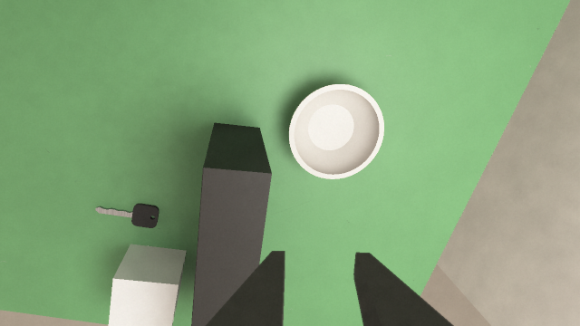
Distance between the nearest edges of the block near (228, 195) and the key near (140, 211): 4.3 centimetres
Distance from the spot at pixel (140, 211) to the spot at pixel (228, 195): 15.3 centimetres
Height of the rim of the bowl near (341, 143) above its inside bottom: 2.1 centimetres
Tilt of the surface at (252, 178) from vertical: 90°
